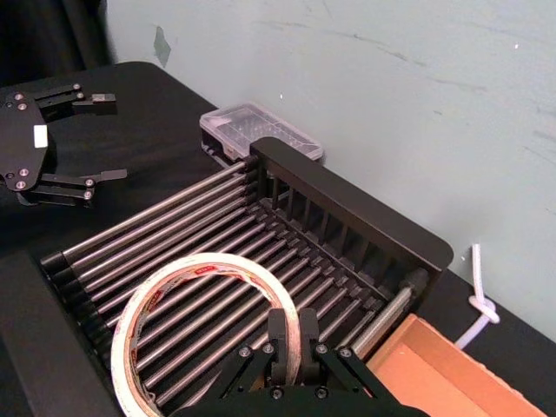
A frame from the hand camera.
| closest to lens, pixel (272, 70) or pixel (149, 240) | pixel (149, 240) |
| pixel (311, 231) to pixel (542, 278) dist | 8.3 inches |
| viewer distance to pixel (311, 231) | 14.0 inches |
